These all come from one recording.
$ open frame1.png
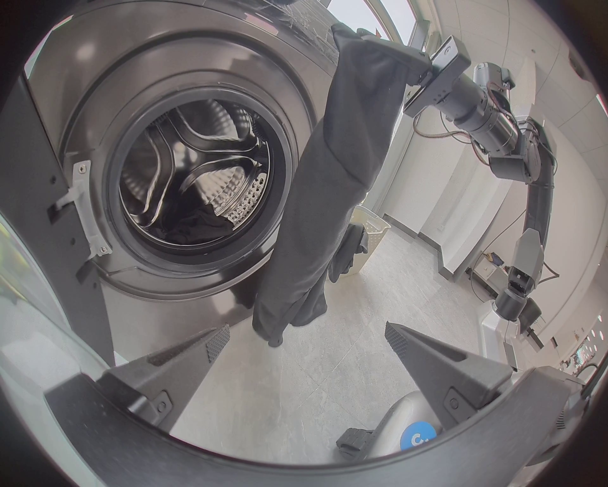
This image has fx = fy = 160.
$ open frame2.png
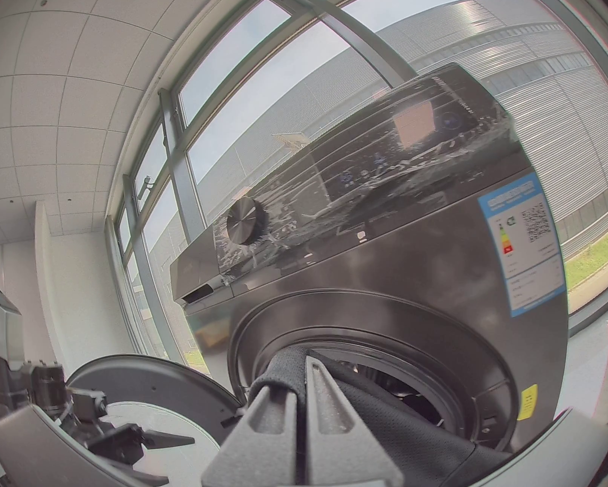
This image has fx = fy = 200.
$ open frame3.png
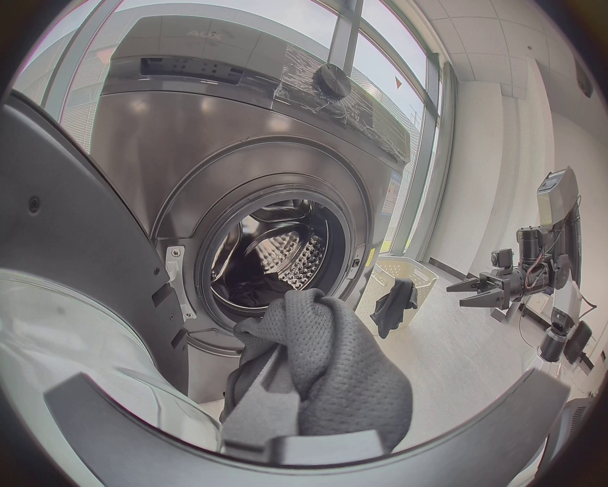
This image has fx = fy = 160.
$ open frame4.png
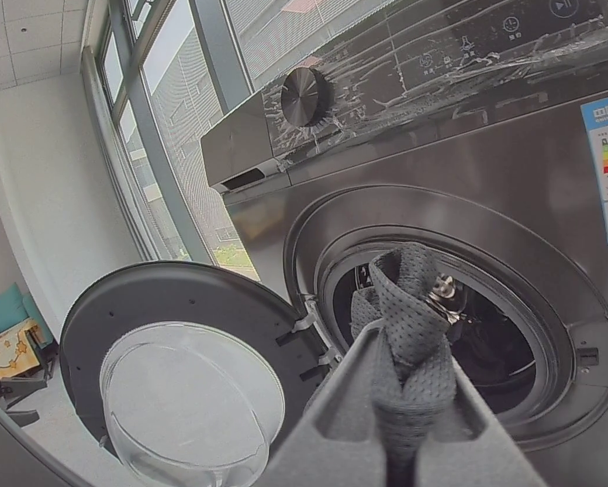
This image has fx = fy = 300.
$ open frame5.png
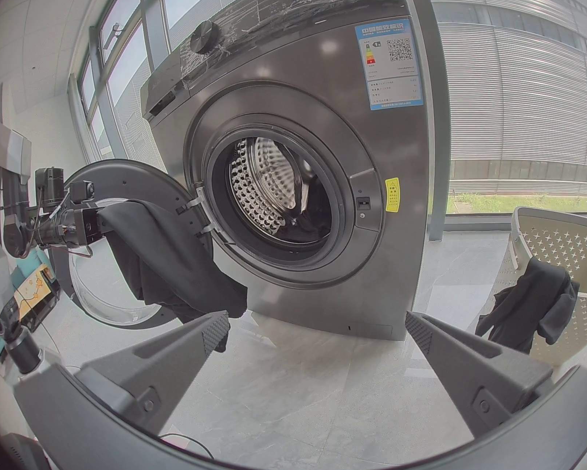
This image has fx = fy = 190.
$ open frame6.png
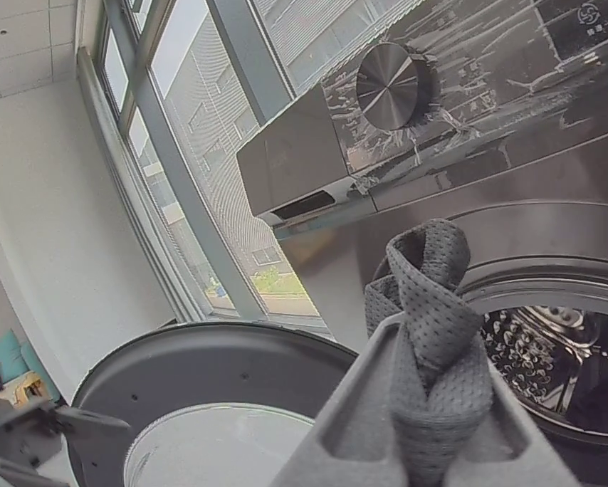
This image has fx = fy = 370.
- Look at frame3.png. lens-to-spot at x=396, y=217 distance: 170.6 cm.
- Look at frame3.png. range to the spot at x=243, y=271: 58.3 cm.
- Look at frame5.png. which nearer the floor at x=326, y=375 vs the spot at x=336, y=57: The spot at x=336, y=57.
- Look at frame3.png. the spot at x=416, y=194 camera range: 167.0 cm.
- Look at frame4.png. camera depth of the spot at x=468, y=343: 45.9 cm.
